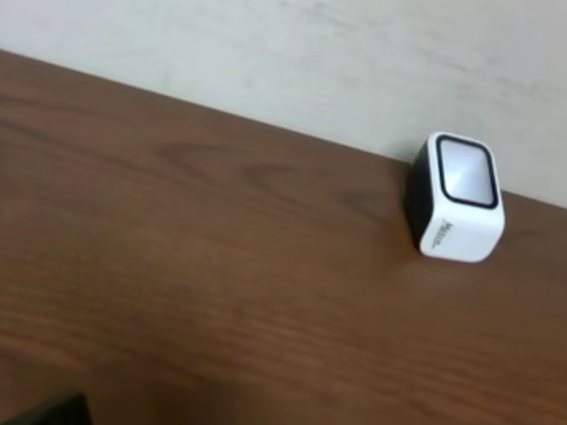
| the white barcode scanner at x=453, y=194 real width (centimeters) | 10.2 |
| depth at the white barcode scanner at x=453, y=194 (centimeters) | 53.5 |
